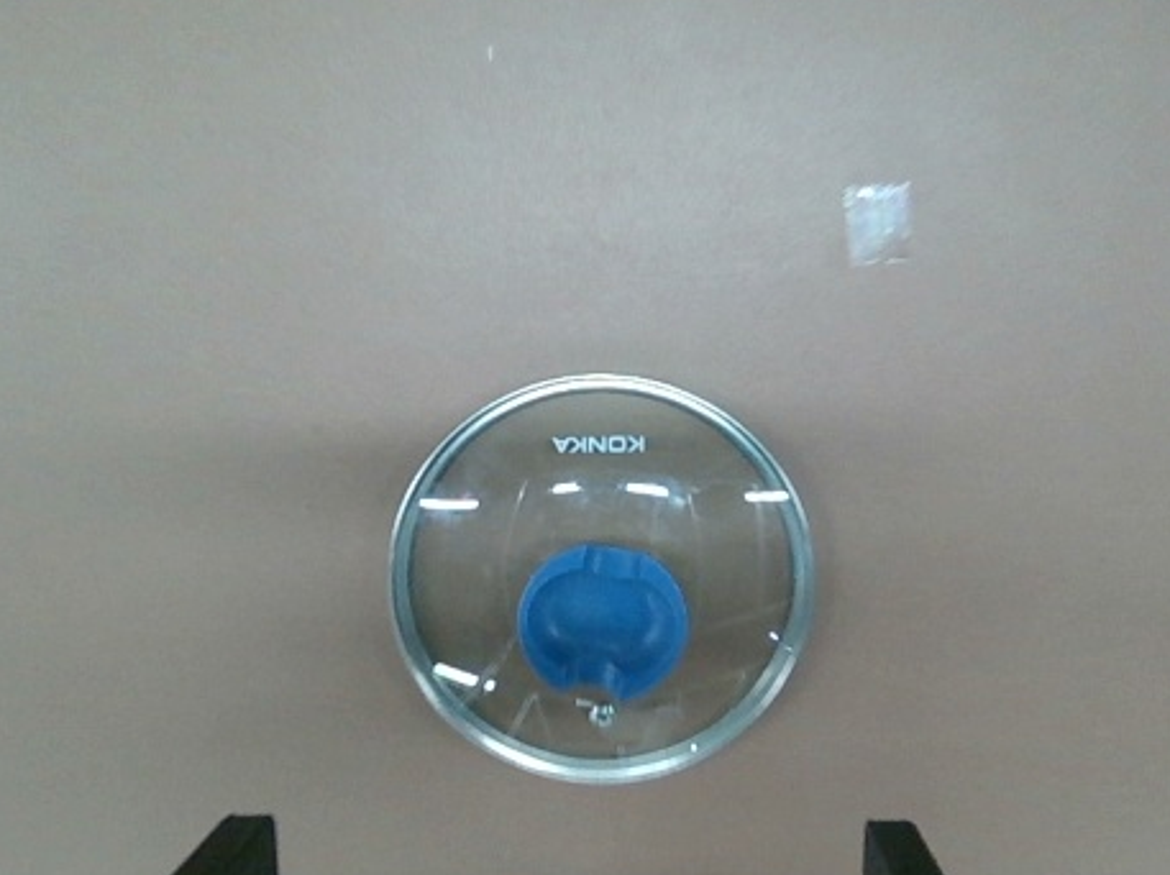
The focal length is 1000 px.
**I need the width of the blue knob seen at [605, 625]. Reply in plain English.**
Side to side, the width of the blue knob seen at [605, 625] is about 6.3 centimeters.

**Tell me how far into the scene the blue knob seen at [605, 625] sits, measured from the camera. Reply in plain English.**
Measured from the camera, the blue knob seen at [605, 625] is 36.7 centimeters away.

